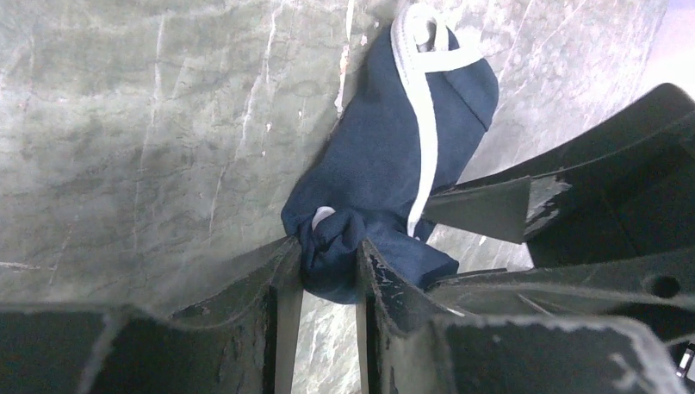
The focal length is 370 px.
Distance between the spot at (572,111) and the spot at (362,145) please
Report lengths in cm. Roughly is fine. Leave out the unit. 30
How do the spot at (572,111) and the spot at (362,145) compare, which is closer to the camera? spot at (362,145)
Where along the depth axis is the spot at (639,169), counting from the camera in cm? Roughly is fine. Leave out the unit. 16
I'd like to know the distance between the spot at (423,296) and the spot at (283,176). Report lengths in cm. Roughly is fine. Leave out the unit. 7
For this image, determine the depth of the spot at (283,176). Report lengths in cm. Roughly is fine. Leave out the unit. 14
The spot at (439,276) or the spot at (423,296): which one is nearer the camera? spot at (423,296)
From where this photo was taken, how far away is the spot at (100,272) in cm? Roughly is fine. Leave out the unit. 10
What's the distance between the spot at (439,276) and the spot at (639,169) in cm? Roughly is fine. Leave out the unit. 10
